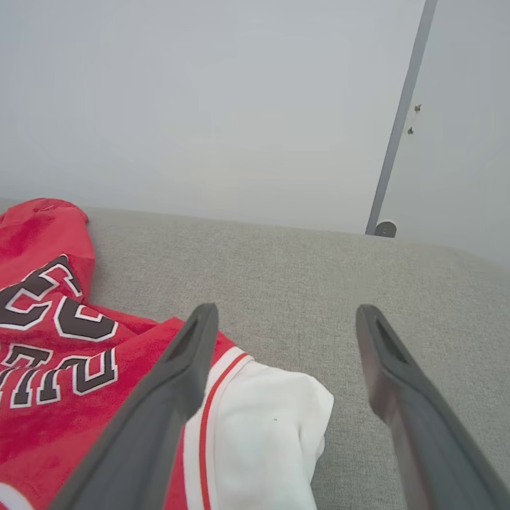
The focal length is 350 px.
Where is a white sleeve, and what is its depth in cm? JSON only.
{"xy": [274, 405], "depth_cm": 21.8}
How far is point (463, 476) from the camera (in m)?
0.060
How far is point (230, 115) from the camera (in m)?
0.551
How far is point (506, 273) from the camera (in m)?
0.443
